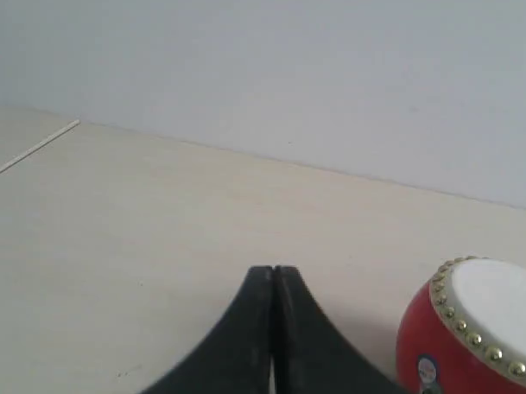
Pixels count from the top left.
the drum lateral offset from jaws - right by 122 mm
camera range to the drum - 264 mm
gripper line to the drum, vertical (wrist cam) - down by 115 mm
